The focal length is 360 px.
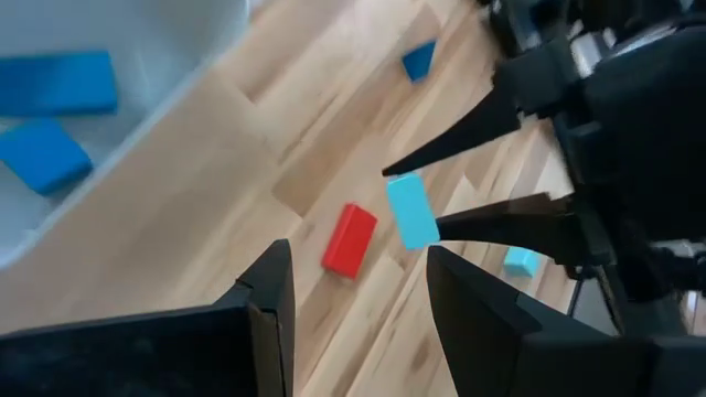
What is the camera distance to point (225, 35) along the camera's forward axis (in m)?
0.212

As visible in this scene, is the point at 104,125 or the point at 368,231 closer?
the point at 104,125

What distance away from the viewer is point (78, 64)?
0.671 feet

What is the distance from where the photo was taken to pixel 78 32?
219 millimetres

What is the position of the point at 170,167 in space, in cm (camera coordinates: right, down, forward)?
(-12.9, -2.4, 24.9)

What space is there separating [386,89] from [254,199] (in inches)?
7.07

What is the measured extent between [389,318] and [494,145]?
0.882 feet

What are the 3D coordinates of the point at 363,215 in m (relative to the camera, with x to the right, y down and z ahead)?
(0.007, 0.012, 0.323)

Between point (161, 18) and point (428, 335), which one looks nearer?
point (161, 18)

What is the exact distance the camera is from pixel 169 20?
0.819 feet

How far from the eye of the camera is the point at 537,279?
51.8 cm

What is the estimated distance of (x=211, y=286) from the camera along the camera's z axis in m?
0.261

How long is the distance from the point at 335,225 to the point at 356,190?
0.041m

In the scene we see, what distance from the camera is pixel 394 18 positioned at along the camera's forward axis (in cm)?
37.7

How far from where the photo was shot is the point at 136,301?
23.4cm

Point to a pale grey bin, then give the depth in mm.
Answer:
(166, 66), 248 mm

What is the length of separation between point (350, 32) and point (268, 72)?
0.100 m

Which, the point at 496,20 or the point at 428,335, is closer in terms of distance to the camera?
the point at 428,335
